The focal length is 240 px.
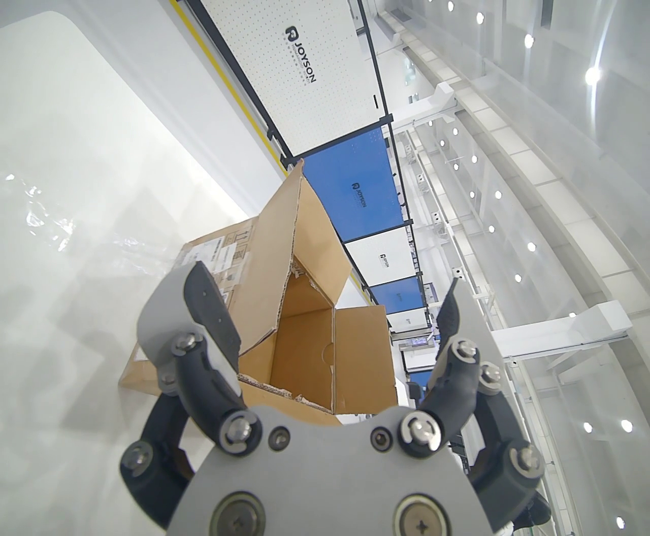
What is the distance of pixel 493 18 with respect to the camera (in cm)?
446.5

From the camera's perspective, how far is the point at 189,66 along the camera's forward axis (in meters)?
1.473

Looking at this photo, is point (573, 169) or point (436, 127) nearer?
point (573, 169)

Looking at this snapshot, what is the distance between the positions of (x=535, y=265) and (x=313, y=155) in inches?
213.54

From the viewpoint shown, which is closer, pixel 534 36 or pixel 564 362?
pixel 534 36

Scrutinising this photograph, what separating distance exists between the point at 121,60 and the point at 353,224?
261.5 cm

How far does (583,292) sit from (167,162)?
254.31 inches

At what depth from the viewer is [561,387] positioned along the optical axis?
16.881 feet

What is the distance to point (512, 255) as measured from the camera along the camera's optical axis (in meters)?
5.830

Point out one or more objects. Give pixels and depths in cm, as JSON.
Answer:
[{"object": "box", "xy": [305, 315], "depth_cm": 60.1}]

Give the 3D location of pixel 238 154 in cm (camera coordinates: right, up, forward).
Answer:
(-70.6, 85.5, 179.8)

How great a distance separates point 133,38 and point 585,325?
22.635 feet

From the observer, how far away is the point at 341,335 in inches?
21.48

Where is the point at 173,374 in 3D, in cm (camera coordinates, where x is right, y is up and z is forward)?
(-5.3, -3.5, 7.8)

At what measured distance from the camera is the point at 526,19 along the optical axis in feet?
12.557

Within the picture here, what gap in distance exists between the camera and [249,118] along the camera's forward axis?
2077 mm

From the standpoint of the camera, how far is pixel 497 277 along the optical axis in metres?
6.096

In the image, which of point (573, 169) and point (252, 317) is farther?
point (573, 169)
